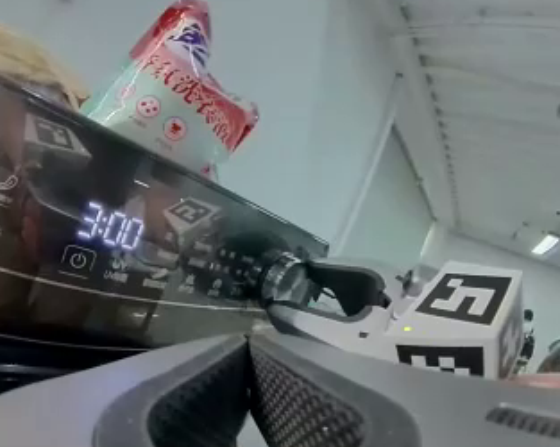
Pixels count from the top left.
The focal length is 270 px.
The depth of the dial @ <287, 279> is two hundred sixty-seven millimetres.
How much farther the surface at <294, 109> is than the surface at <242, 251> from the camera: one thousand sixty-seven millimetres.
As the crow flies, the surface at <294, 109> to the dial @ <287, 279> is one thousand two hundred seven millimetres.
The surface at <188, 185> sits one hundred seventy-five millimetres from the camera.
